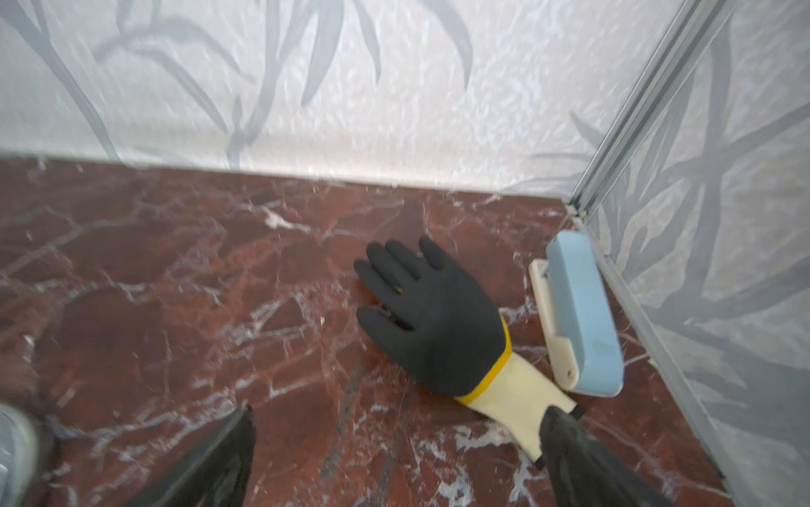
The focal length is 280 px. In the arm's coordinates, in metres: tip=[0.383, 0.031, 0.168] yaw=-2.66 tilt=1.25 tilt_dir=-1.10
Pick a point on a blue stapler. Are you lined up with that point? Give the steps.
Blue stapler: pixel (578, 324)
Where the gripper would land if lowered straight down: (382, 496)
Error right in the picture ≈ 0.170 m
Error up in the picture ≈ 0.107 m
Picture right, in the arm's axes = (cos(yaw), sin(yaw)) = (cos(-2.66), sin(-2.66)) = (-0.886, -0.463)
Picture up, in the arm's axes = (-sin(yaw), cos(yaw)) = (0.463, -0.886)
Move = error right * picture right + error up * picture up = 0.170 * (-0.886, -0.463) + 0.107 * (0.463, -0.886) = (-0.101, -0.174) m
Goal = tip + move = (0.383, 0.031) + (-0.101, -0.174) = (0.282, -0.143) m
Length of the move = sqrt((-0.101)^2 + (-0.174)^2) = 0.201 m
Lined up (within 0.02 m)? 0.201 >= 0.02, so no
